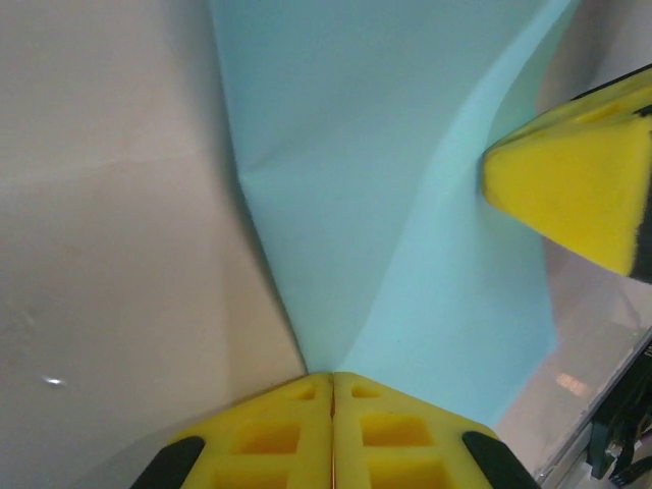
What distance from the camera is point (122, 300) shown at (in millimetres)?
63

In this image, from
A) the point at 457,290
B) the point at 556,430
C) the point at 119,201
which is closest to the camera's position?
the point at 119,201

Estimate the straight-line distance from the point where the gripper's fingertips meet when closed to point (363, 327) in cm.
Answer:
1.7

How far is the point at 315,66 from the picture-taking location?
0.072 meters

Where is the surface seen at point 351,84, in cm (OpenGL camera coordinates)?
(0.5, 3.1, -7.8)

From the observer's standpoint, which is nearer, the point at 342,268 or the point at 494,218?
the point at 342,268

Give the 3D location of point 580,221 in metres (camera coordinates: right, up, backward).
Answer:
(0.058, 0.005, -0.091)

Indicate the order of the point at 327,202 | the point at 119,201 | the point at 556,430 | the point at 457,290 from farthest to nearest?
the point at 556,430 > the point at 457,290 > the point at 327,202 > the point at 119,201

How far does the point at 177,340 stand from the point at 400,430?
43mm

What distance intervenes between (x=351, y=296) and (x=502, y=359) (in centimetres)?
9.3

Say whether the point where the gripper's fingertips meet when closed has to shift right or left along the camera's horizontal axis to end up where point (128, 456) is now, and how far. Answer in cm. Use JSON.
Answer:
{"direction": "left", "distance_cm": 3.7}

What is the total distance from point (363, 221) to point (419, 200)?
0.018m

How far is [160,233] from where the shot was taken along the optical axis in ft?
0.210

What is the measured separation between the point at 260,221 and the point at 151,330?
2.6cm

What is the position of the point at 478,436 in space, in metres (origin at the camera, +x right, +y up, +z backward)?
(0.024, -0.030, -0.062)

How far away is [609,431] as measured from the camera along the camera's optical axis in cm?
28.6

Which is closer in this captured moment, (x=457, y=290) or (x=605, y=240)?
(x=605, y=240)

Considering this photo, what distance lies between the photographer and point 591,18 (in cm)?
12.6

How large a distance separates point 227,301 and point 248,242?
0.012 m

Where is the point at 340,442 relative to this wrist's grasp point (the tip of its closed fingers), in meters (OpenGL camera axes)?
(0.001, 0.004, 0.032)

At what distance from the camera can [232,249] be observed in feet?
0.237

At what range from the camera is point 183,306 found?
0.229ft

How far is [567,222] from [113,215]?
95 mm

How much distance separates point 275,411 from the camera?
72 millimetres

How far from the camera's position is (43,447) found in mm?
62

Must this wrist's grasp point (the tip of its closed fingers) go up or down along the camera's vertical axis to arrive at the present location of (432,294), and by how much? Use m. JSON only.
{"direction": "up", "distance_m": 0.020}

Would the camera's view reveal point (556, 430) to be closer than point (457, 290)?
No
